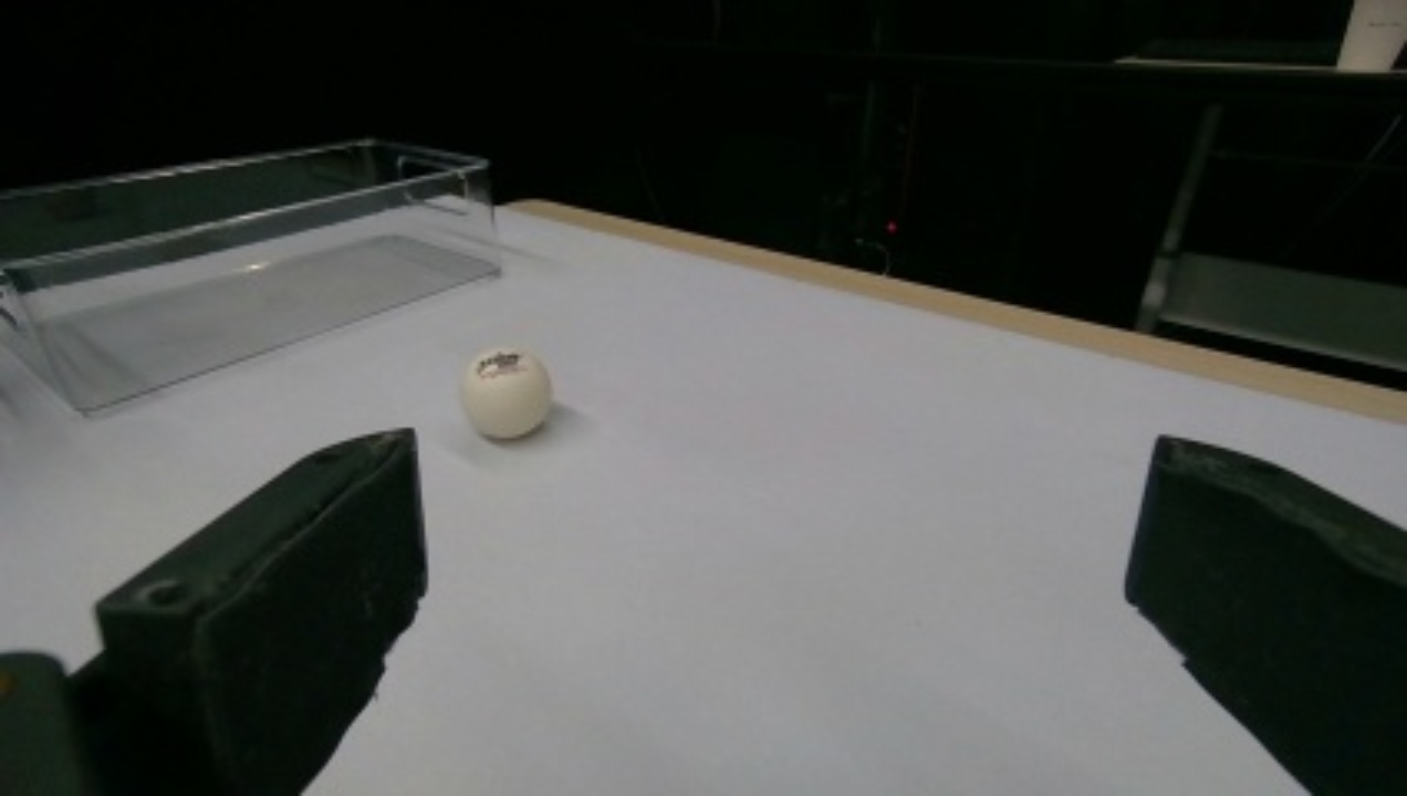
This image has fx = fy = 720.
How wide is the white ping-pong ball where the fingers would close on it? I need it in metres. Leave out the unit.
=> 0.036
Calculate the distance from the box located at (184,266) to the white ping-pong ball located at (506,386). I need it in metres. Leave out the unit.
=> 0.195
